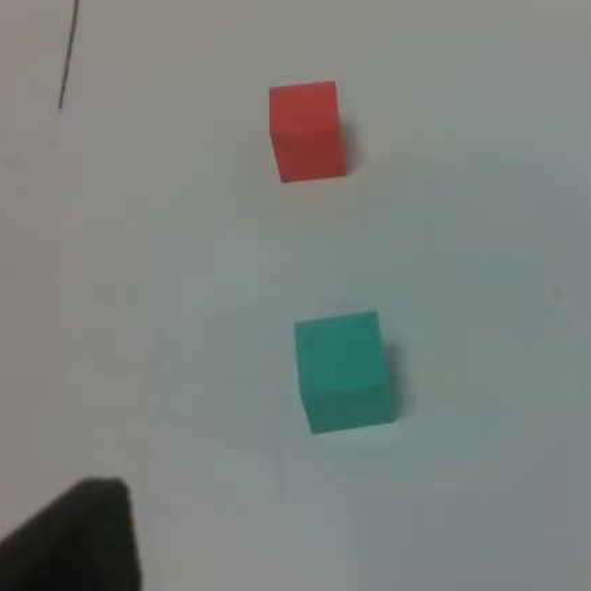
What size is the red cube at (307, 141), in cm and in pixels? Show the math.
Real size: about 5.5 cm
Endpoints: (300, 85), (312, 179)
Size in the image = sqrt((312 - 300)^2 + (179 - 85)^2) = 95 px
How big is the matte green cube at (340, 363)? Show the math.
Real size: about 5.4 cm
Endpoints: (334, 318), (350, 428)
Size in the image = sqrt((350 - 334)^2 + (428 - 318)^2) = 111 px
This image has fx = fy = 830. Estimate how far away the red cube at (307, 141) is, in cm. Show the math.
Distance from the camera = focal length * real size / size in the image = 830 * 5.5 / 95 = 48.1 cm
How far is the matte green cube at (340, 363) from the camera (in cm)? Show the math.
Distance from the camera = focal length * real size / size in the image = 830 * 5.4 / 111 = 40.4 cm
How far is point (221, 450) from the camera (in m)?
0.403
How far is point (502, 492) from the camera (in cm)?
38.6
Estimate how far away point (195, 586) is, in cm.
36.3
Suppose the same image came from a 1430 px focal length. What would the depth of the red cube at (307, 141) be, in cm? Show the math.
Distance from the camera = focal length * real size / size in the image = 1430 * 5.5 / 95 = 82.8 cm
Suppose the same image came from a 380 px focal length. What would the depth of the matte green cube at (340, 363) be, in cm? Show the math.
Distance from the camera = focal length * real size / size in the image = 380 * 5.4 / 111 = 18.5 cm
